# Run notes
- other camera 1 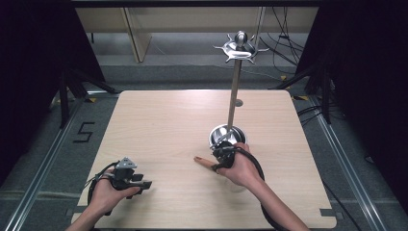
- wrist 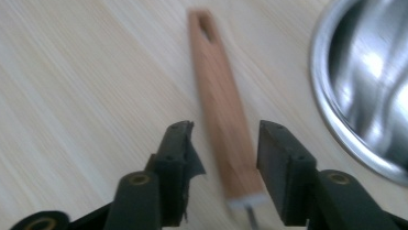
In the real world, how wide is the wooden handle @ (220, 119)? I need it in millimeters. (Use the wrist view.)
roughly 24 millimeters
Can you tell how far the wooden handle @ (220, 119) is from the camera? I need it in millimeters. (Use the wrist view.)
roughly 145 millimeters
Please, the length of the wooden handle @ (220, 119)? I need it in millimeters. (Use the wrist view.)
roughly 121 millimeters
